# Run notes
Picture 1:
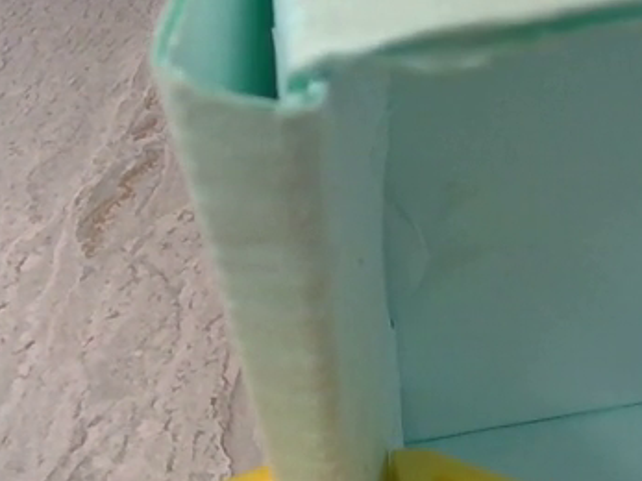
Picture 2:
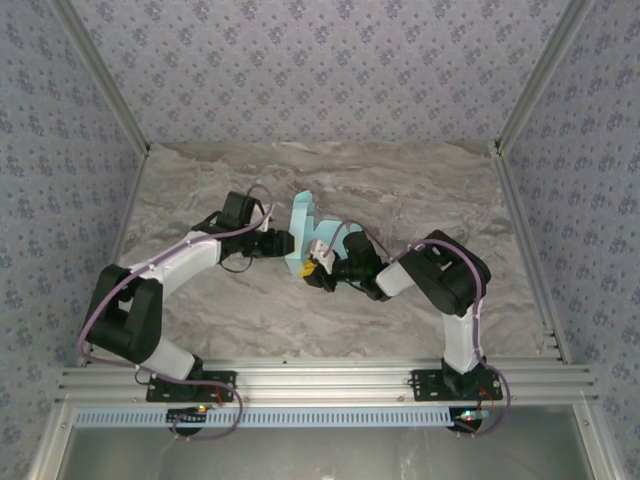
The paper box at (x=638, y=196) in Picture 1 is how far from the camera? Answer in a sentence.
Measured from the camera, the paper box at (x=638, y=196) in Picture 1 is 75 mm away.

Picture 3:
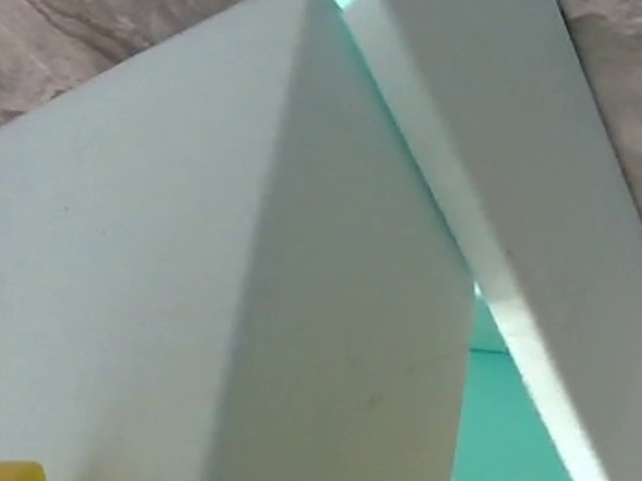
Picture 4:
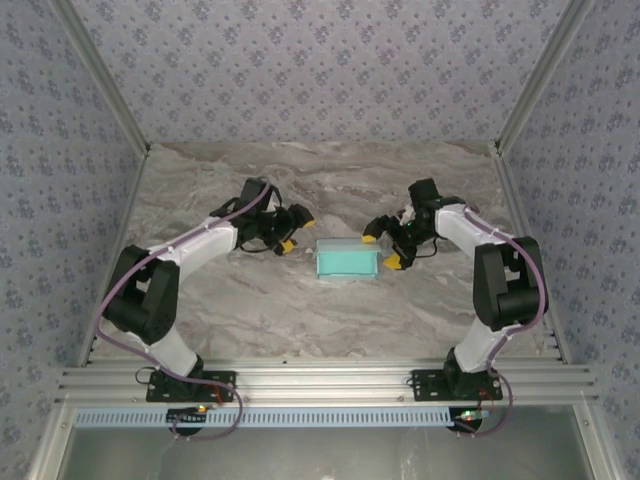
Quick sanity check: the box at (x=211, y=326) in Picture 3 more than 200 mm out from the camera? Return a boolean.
False

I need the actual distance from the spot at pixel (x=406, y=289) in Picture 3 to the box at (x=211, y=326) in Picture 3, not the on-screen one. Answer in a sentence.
The spot at pixel (x=406, y=289) in Picture 3 and the box at (x=211, y=326) in Picture 3 are 28 mm apart.

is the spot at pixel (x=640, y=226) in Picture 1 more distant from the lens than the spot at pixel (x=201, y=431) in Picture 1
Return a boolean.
False

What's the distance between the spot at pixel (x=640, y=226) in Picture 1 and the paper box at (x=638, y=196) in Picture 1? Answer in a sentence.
The actual distance between the spot at pixel (x=640, y=226) in Picture 1 and the paper box at (x=638, y=196) in Picture 1 is close to 6 mm.

